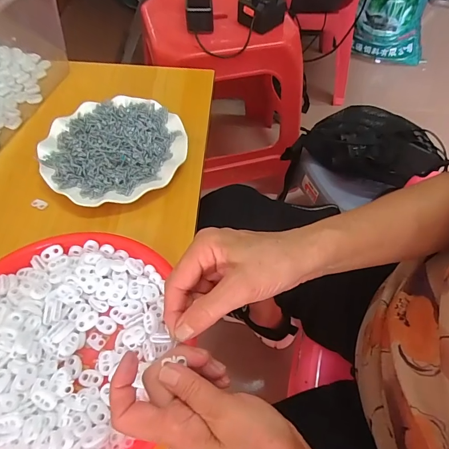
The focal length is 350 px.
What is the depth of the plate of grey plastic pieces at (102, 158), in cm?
46.8
